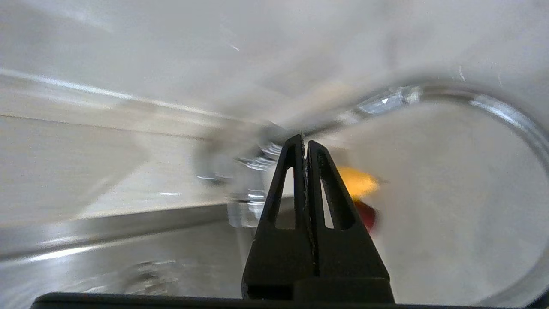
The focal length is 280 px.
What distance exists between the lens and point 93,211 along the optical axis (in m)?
0.256

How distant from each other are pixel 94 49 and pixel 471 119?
0.613 metres

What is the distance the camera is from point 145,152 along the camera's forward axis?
314 millimetres

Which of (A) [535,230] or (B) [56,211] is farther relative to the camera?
(A) [535,230]

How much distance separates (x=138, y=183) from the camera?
29.7 centimetres

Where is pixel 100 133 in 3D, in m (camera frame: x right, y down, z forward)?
(-0.179, -0.025, 0.283)

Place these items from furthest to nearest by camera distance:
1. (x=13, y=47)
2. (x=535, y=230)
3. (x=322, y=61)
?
1. (x=535, y=230)
2. (x=322, y=61)
3. (x=13, y=47)

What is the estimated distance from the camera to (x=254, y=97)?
12.40 inches

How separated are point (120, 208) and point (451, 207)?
572mm

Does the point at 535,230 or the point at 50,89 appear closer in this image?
the point at 50,89

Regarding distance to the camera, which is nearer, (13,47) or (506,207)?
(13,47)

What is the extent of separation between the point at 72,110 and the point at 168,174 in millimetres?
114

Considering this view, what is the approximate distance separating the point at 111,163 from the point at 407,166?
0.558 metres

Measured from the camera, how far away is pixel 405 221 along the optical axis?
1.955ft

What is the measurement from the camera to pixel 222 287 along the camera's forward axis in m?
0.566

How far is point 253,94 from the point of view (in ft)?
1.018

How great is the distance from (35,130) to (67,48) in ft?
0.305

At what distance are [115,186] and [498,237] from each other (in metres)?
0.610

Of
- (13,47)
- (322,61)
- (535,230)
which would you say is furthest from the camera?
(535,230)

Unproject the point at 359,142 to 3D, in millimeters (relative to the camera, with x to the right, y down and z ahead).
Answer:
(202, -38, 671)

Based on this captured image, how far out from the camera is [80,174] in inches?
10.14

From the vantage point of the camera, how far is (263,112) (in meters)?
0.355

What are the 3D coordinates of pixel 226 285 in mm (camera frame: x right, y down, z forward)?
(-101, 264, 575)
